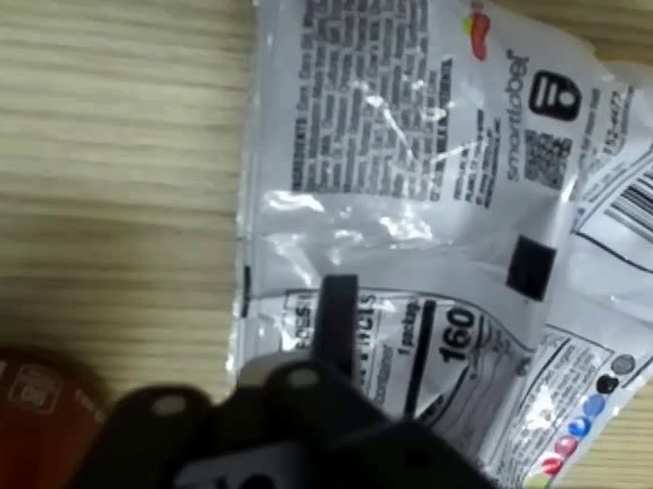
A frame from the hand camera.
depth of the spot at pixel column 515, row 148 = 0.157m
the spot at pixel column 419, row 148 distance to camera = 0.164m
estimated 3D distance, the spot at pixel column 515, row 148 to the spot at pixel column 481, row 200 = 0.015m
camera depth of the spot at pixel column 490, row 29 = 0.155m
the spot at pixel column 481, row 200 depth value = 0.166m
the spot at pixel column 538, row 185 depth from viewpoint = 0.153m
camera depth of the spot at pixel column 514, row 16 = 0.157m
